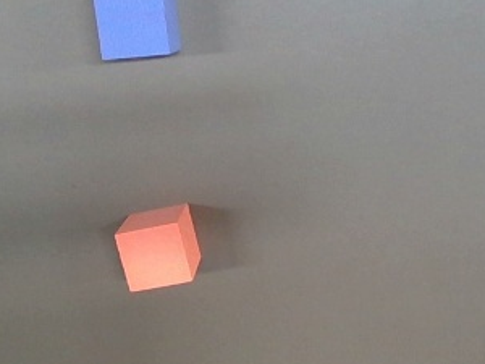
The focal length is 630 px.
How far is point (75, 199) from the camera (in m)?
0.639
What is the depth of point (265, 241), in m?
0.646
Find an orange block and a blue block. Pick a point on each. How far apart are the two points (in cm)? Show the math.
Orange block: at (159, 248), depth ~ 58.8 cm
Blue block: at (136, 16), depth ~ 53.1 cm
Difference across the image ~ 20.5 cm
Depth difference = 58.8 - 53.1 = 5.7 cm
Total distance = sqrt(difference across the image**2 + depth difference**2) = sqrt(20.5**2 + 5.7**2) = 21.3 cm
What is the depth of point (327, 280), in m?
0.656
